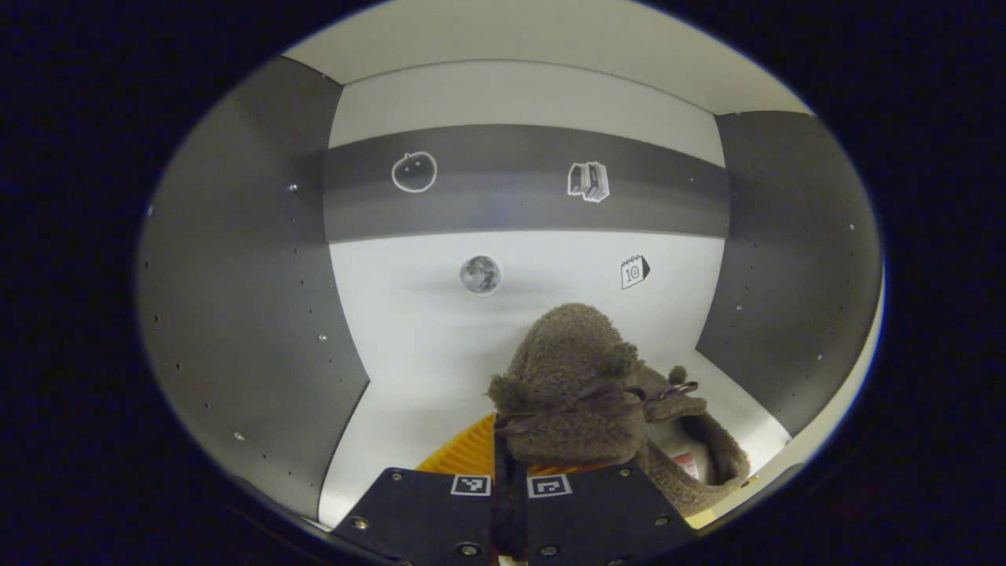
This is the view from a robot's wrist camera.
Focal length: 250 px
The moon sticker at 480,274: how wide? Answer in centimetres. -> 3.9 centimetres.
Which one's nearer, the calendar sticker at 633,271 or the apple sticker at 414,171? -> The apple sticker.
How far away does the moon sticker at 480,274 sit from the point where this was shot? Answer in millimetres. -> 236 millimetres.
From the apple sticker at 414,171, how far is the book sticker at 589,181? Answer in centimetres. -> 16.4 centimetres.
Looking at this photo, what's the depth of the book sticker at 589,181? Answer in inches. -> 8.5 inches.
